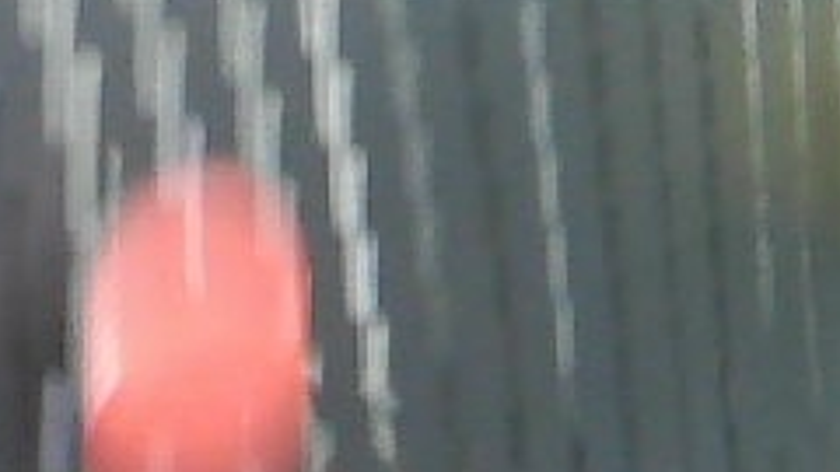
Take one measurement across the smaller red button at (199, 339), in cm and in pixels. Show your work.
Physical span ≈ 3.4 cm
Edges: (80, 344), (308, 335)
Apparent span = √((308 − 80)² + (344 − 335)²) = 228 px
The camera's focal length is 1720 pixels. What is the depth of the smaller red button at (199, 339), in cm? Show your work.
Depth = focal length × physical span / apparent span = 1720 × 3.4 / 228 = 25.6 cm
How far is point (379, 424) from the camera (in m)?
0.308
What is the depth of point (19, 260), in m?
0.257
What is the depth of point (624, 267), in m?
0.343
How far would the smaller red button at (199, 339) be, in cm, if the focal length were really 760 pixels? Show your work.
Depth = focal length × physical span / apparent span = 760 × 3.4 / 228 = 11.3 cm
